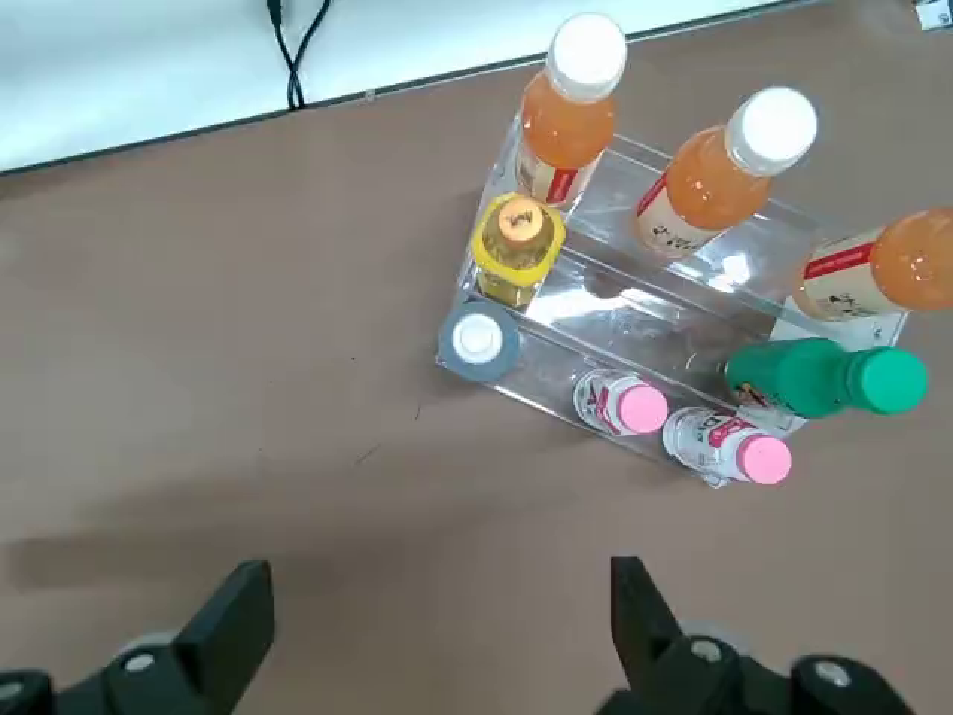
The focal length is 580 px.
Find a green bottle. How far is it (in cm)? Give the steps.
Position in the image: (809, 379)
Opposite edges: (826, 338), (826, 414)
Apparent size = 414 − 338 = 76 px
Physical size ≈ 5.9 cm
Depth = focal length × physical size / apparent size = 580 × 5.9 / 76 = 45.0 cm
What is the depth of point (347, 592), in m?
0.676
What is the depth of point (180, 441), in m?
0.686
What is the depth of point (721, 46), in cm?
66.8
